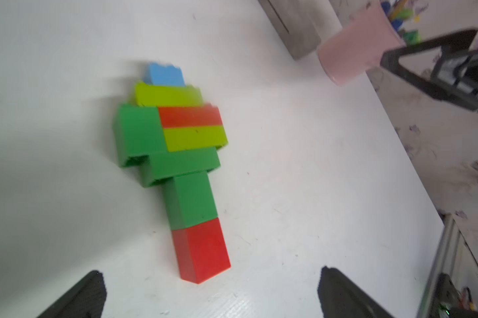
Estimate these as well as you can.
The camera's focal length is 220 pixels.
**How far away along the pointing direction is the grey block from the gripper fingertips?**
373 millimeters

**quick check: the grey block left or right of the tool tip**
right

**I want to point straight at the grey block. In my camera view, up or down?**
up

